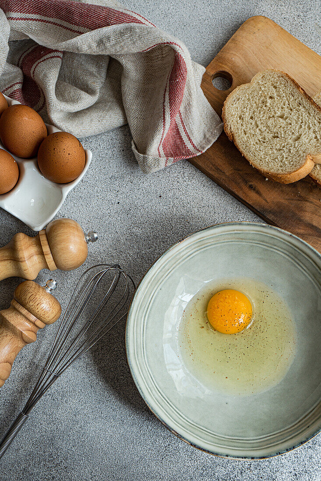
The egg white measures 4 in across.
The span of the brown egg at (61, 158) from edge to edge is 2 in.
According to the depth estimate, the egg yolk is 16 in from the camera.
